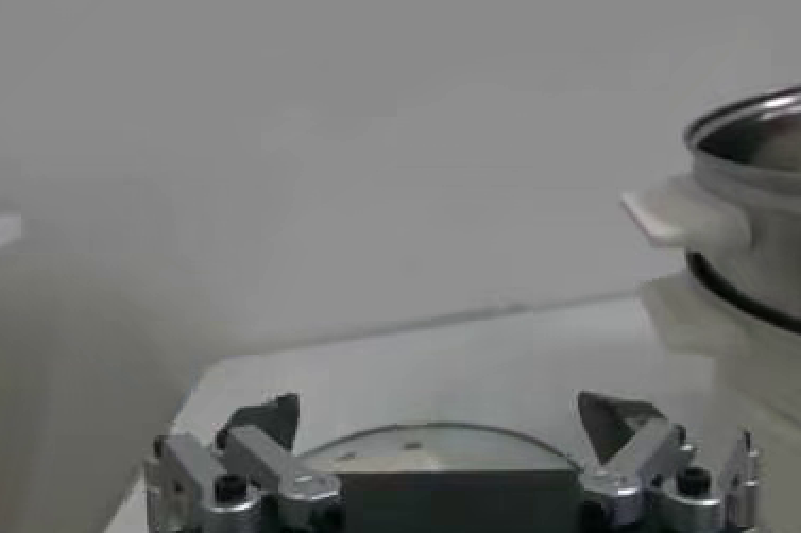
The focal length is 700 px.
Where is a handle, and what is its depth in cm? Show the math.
Pixel: (687, 219)
Opposite edges: (624, 204), (748, 223)
Size in the image = √((748 - 624)² + (223 - 204)²) = 125 px
True size ≈ 6.6 cm
Distance from the camera = focal length · true size / size in the image = 700 · 6.6 / 125 = 37.0 cm
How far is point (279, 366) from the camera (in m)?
0.727
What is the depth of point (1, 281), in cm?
74.7
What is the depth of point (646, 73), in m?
0.669
